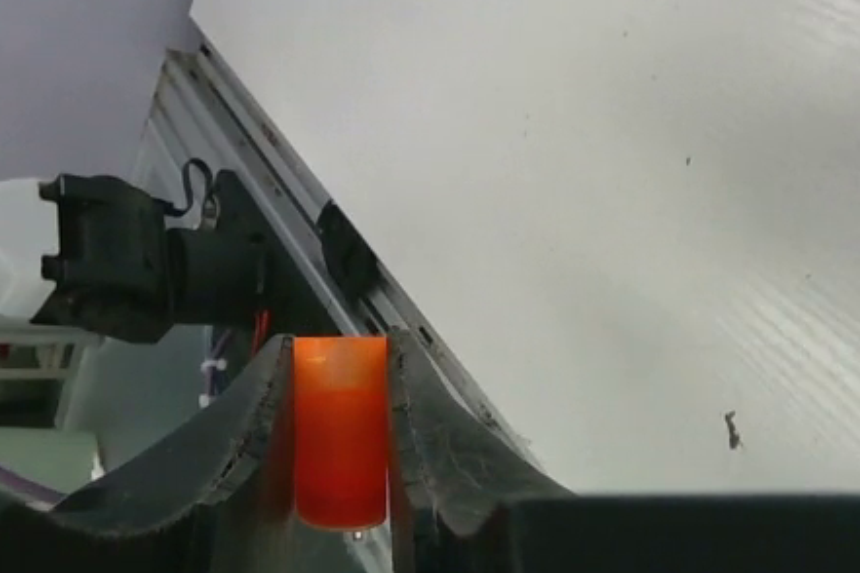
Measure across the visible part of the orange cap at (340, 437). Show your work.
Actual span ≈ 3.0 cm
Edge pixels: (340, 338), (340, 529)
Apparent span = 529 − 338 = 191 px
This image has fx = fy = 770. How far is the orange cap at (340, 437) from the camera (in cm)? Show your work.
Distance = focal length × actual span / apparent span = 770 × 3.0 / 191 = 12.1 cm
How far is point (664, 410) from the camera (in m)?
0.27
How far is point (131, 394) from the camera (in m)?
0.73
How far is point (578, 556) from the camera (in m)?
0.03
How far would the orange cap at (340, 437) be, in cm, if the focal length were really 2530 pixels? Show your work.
Distance = focal length × actual span / apparent span = 2530 × 3.0 / 191 = 39.7 cm
